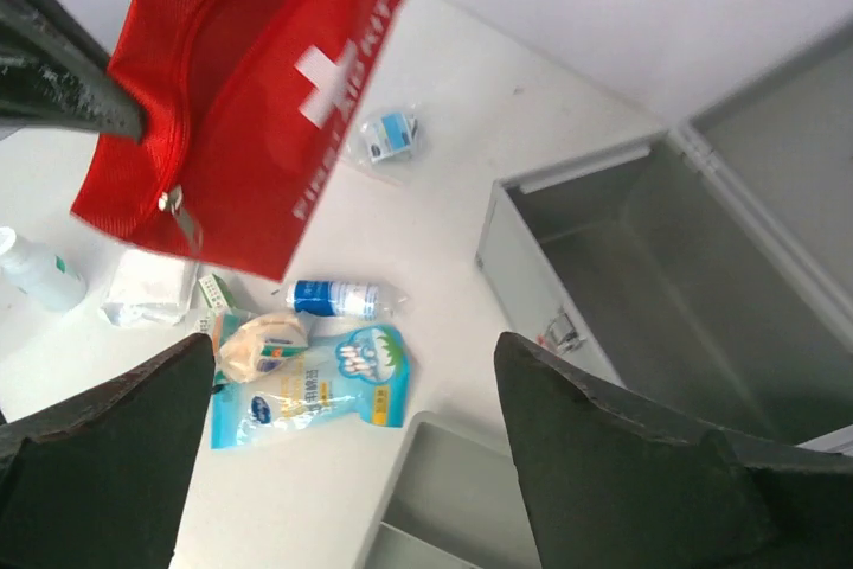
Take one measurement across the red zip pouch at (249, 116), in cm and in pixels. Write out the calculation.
Actual size ≈ 9.7 cm
Edges: (109, 67), (337, 147)
Apparent size = √((337 − 109)² + (147 − 67)²) = 242 px
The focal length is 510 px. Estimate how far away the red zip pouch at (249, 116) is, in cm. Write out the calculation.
Distance from the camera = focal length × actual size ÷ apparent size = 510 × 9.7 ÷ 242 = 20.4 cm
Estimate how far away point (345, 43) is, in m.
0.207
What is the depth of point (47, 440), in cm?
7.5
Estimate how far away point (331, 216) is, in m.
0.531
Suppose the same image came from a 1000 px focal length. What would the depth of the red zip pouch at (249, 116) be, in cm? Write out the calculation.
Distance from the camera = focal length × actual size ÷ apparent size = 1000 × 9.7 ÷ 242 = 40.1 cm
